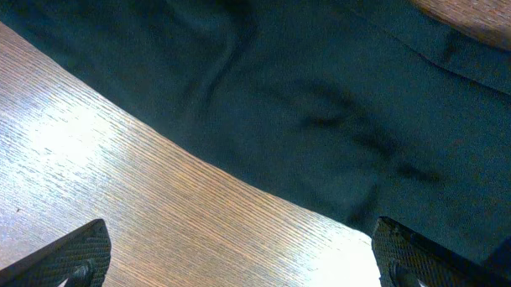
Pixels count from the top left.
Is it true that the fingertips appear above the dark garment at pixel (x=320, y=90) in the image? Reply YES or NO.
NO.

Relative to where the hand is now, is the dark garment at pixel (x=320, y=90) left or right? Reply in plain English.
Relative to the end effector, the dark garment at pixel (x=320, y=90) falls on the right.

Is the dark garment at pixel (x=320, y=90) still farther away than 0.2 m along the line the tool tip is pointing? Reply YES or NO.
NO

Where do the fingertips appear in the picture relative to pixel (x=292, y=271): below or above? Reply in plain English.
In the picture, the fingertips are above pixel (x=292, y=271).

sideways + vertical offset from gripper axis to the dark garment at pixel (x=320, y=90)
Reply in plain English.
The in-plane displacement from the gripper axis to the dark garment at pixel (x=320, y=90) amounts to 0.043 m right and 0.029 m up.

